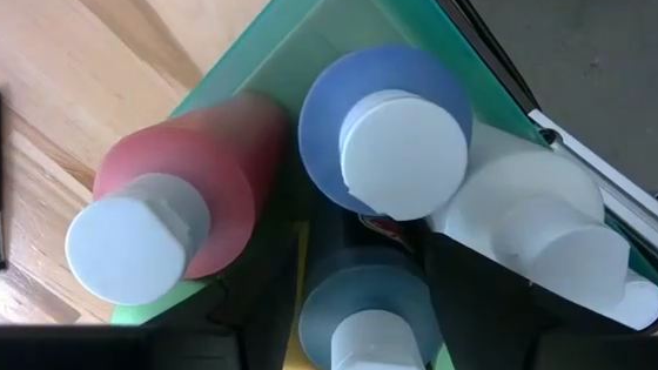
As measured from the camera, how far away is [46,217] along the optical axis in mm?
264

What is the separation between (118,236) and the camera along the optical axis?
0.082m

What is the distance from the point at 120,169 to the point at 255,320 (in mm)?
61

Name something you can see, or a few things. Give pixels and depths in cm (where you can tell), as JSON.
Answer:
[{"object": "translucent green bin", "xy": [246, 58]}, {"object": "pink bottle", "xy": [203, 180], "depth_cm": 10.0}, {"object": "blue bottle", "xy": [364, 310], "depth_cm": 11.2}, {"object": "blue-purple bottle", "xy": [385, 121], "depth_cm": 8.5}, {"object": "white bottle", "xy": [538, 215], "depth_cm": 9.6}]

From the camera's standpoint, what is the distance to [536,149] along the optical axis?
113 millimetres

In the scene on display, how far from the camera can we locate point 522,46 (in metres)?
1.000

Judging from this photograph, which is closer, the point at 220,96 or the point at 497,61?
the point at 220,96

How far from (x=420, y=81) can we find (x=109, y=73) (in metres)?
0.214

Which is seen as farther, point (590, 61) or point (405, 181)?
point (590, 61)

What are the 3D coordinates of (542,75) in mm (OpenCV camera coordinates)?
(574, -294, 1022)

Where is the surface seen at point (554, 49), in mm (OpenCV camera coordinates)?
(595, -357, 1002)

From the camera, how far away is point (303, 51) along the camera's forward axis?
23.2 cm

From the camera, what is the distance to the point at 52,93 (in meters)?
0.239

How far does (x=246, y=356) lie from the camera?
62mm

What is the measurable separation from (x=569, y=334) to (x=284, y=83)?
210mm

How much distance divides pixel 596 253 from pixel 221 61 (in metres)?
0.153

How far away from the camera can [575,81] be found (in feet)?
3.361

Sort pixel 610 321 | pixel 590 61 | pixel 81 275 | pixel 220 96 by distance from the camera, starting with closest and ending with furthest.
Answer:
pixel 610 321, pixel 81 275, pixel 220 96, pixel 590 61
